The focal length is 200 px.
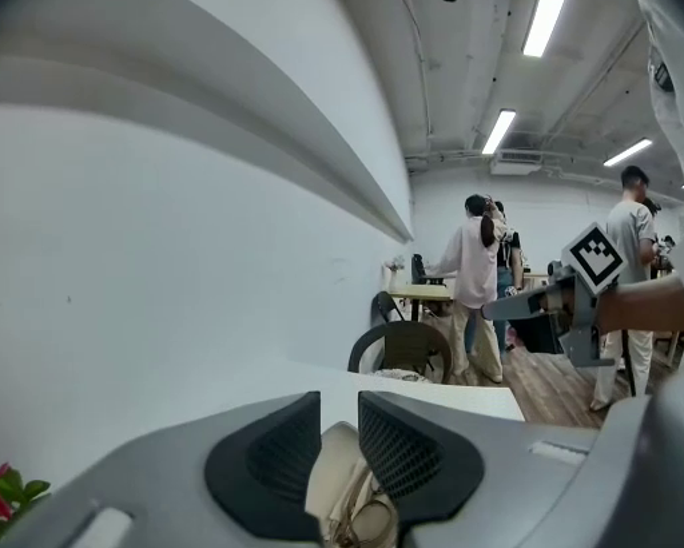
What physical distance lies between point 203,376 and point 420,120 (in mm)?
3733

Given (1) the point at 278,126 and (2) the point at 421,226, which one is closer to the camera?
(1) the point at 278,126

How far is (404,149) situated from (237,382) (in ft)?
14.108

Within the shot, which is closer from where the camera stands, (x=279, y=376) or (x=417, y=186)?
(x=279, y=376)

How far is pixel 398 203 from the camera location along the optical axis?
2.005m

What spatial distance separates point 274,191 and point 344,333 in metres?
0.748

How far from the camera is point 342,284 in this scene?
101.8 cm

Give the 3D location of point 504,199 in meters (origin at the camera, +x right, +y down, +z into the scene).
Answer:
(3.714, -1.791, 3.831)

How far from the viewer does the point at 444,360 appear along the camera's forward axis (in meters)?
0.927

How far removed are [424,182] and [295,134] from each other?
15.513 feet

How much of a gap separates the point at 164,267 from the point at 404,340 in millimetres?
1189

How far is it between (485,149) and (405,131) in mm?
1366

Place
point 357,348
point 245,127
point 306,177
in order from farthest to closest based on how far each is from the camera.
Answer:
point 357,348
point 306,177
point 245,127

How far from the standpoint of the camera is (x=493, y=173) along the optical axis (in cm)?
368.5

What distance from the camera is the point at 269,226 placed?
551 mm

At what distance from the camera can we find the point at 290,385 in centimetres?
44.6

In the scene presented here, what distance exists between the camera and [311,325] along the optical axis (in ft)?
2.416

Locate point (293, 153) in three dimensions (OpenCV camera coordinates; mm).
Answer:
(-168, -428, 651)

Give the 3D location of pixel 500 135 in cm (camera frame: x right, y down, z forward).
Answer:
(230.6, -209.8, 223.8)

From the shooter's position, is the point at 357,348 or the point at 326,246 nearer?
the point at 326,246

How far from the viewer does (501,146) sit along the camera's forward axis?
3.026 meters

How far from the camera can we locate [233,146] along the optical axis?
424 mm

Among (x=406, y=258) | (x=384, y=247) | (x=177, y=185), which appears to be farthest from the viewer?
(x=406, y=258)
